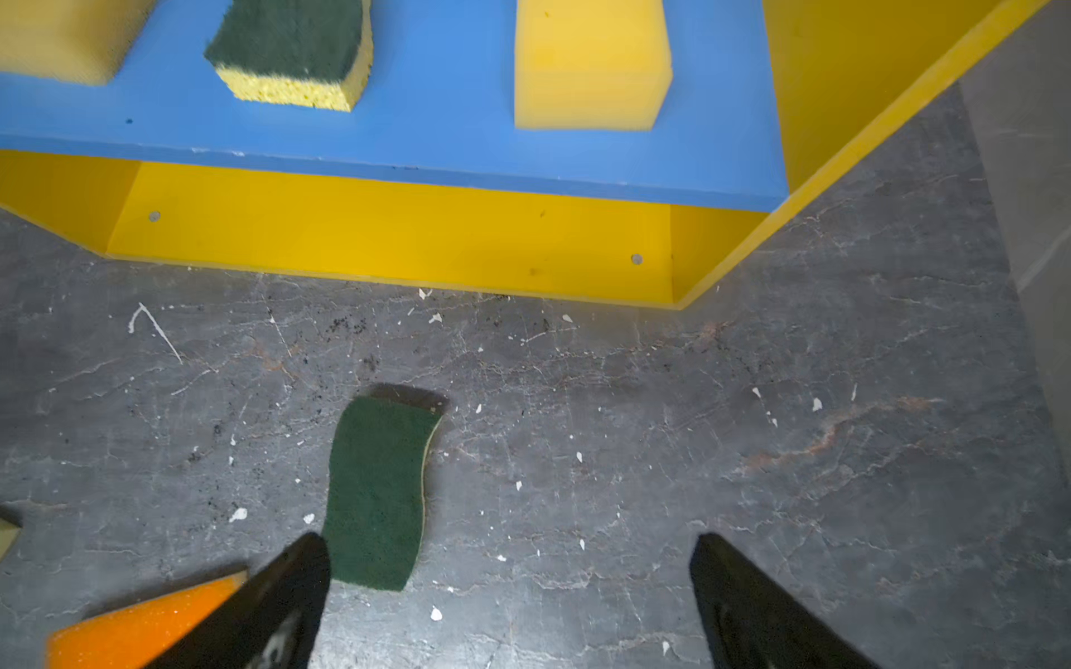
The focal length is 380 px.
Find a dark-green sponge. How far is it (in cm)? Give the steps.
Position in the image: (374, 523)
Endpoints: (329, 486), (424, 500)
Size in the image = √((424 - 329)² + (500 - 486)²) = 96 px
Actual size ≈ 6.6 cm
Depth = focal length × actual size / size in the image = 380 × 6.6 / 96 = 26.1 cm
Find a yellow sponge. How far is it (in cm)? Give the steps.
Position in the image: (593, 66)
Endpoints: (515, 65), (671, 65)
Size in the image = 671 - 515 = 156 px
Actual size ≈ 7.2 cm
Depth = focal length × actual size / size in the image = 380 × 7.2 / 156 = 17.5 cm
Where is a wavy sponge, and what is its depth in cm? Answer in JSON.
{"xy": [288, 52], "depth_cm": 18.2}
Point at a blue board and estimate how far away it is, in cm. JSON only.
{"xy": [429, 129], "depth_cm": 19.7}
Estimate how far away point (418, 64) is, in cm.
20.9
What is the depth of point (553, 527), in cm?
27.5
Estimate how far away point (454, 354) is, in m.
0.31
